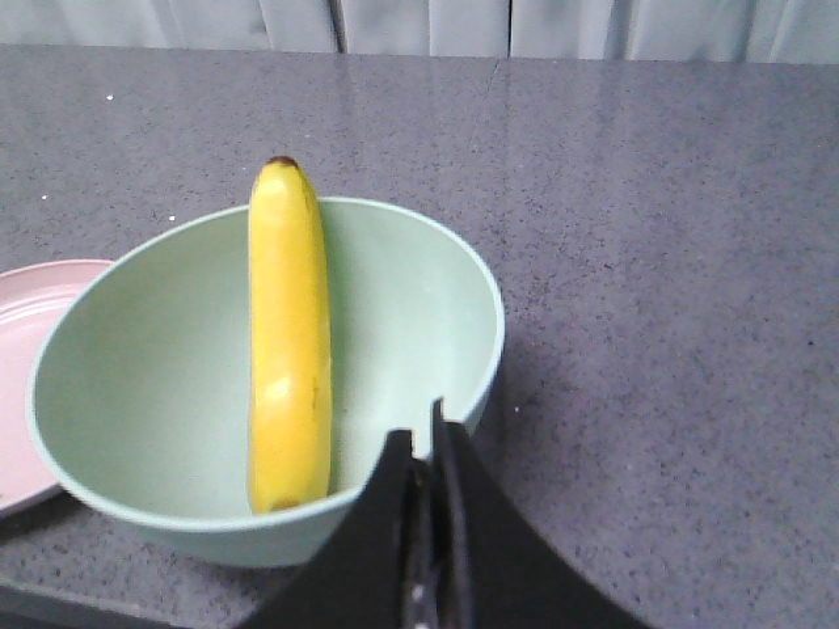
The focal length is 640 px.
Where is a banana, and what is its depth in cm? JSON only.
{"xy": [286, 254], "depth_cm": 31.8}
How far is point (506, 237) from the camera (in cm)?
47.8
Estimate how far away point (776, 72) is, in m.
0.651
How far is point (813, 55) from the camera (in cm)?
65.8
